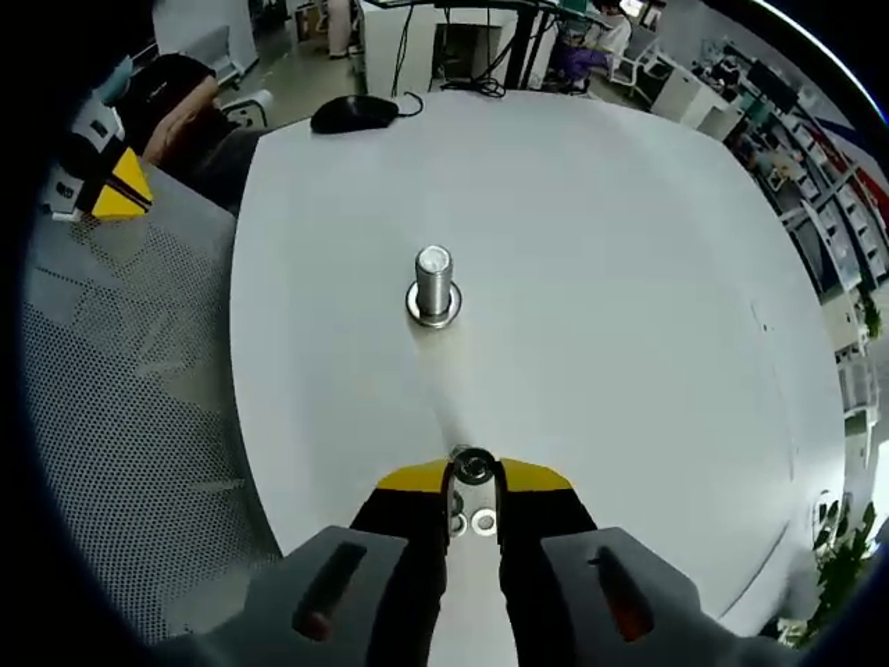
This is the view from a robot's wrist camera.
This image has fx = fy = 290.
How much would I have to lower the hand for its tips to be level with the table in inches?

2.0 inches

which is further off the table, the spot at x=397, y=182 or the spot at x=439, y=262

the spot at x=439, y=262

